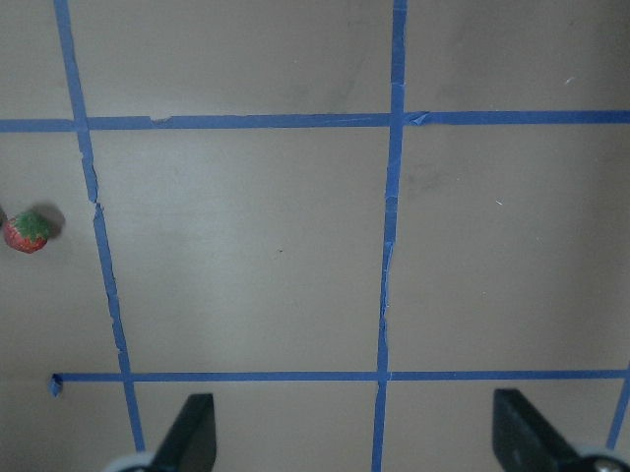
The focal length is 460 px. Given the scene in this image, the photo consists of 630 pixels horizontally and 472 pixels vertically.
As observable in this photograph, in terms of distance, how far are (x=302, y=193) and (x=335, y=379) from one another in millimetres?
182

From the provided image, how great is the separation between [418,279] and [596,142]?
0.571ft

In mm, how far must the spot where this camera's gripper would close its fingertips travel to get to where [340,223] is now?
227

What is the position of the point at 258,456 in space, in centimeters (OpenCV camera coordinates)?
(-5.9, 22.3, 46.3)

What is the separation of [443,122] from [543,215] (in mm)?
116

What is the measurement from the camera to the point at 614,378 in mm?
427

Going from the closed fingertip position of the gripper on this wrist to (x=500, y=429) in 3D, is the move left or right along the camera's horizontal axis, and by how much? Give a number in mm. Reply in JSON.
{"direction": "right", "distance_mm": 44}

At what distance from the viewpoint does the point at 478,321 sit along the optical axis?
40.8cm

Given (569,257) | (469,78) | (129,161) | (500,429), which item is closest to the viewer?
(500,429)

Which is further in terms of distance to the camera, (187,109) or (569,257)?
(569,257)

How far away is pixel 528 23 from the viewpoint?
0.323 m

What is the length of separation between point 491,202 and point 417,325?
12.6cm

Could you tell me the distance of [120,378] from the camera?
43.1 cm

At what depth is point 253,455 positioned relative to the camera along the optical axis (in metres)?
0.463

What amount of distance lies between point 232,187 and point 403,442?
11.91 inches

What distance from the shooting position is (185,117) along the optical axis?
34.7cm

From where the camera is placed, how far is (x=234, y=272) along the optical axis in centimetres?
39.2

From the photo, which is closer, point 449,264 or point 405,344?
point 449,264

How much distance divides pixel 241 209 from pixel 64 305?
0.607 feet

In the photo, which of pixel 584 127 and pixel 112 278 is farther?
pixel 112 278

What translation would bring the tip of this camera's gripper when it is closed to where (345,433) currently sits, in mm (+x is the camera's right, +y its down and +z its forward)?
(16, 136, 292)

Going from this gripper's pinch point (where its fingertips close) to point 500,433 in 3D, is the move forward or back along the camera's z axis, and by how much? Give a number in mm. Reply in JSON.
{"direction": "back", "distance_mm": 21}

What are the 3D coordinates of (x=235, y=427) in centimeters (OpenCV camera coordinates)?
(-8.0, 18.7, 45.1)

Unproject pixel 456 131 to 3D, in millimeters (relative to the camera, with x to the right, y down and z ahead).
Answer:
(107, -82, 350)

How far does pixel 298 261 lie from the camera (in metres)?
0.389

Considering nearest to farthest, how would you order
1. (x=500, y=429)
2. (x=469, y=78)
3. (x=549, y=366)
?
(x=500, y=429) → (x=469, y=78) → (x=549, y=366)

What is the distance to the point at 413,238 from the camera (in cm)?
38.1
